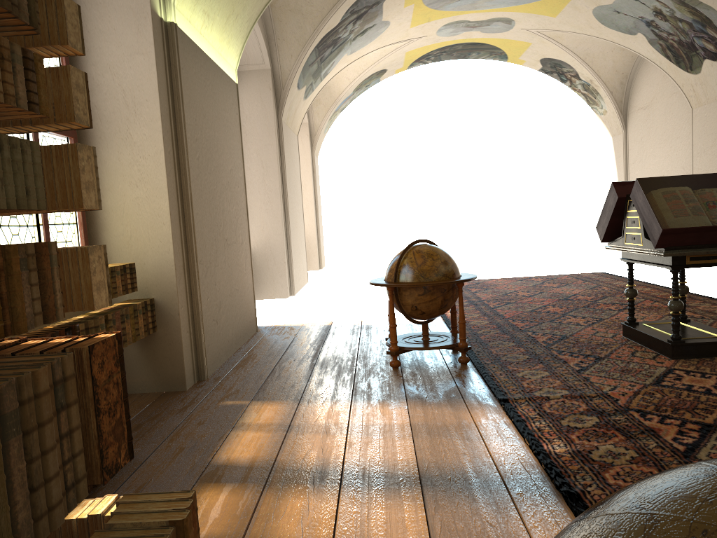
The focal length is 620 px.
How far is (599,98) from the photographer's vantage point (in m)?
22.3

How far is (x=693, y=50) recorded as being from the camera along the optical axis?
1579 cm

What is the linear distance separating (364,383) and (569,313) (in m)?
4.70

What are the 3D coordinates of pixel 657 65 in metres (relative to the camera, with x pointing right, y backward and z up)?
(8.50, -17.62, 6.13)

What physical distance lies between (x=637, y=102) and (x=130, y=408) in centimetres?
2022

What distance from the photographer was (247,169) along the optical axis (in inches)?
562

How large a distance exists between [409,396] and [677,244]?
3.16 meters

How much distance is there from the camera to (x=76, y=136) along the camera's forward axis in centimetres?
632

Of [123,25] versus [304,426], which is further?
[123,25]

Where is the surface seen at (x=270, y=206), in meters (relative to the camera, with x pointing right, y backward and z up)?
(-2.03, -14.35, 1.74)

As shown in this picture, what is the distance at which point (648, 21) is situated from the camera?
52.7 ft

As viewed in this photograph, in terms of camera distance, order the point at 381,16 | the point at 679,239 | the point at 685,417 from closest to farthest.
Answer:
the point at 685,417 → the point at 679,239 → the point at 381,16

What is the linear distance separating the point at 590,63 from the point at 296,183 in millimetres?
11252

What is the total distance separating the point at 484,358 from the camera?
23.7ft

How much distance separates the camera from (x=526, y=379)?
6.22 m

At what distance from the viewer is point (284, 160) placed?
14717 mm

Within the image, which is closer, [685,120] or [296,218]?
[296,218]

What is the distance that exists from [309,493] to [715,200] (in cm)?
518

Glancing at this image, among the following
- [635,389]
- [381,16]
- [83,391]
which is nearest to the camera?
[83,391]

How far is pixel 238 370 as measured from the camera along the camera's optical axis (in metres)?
7.49

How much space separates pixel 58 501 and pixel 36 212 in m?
1.21

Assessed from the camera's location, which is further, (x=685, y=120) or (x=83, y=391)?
(x=685, y=120)

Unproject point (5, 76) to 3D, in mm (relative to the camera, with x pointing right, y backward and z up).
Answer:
(-1175, -2068, 684)
